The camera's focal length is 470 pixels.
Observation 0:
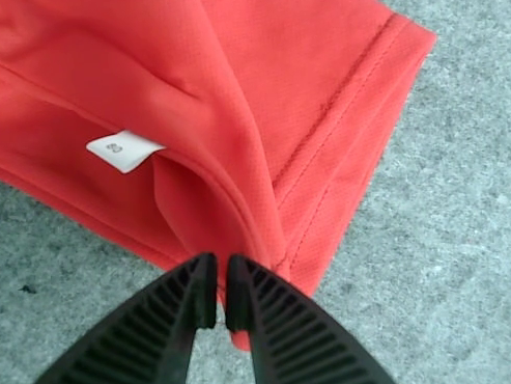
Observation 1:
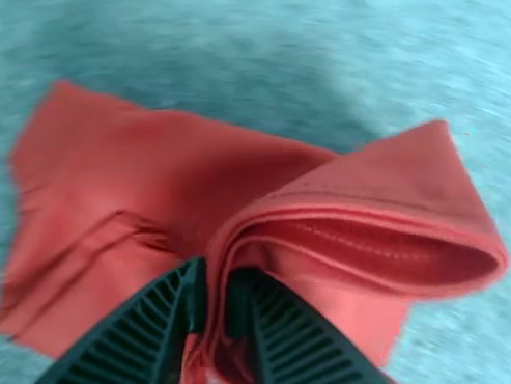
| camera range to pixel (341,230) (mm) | 143 |
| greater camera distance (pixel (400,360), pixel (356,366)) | pixel (400,360) |
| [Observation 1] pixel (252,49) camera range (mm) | 261 |
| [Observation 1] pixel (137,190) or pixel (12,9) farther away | pixel (12,9) |
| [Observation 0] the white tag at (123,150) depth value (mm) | 144 |
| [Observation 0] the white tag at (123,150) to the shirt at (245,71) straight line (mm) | 55 |
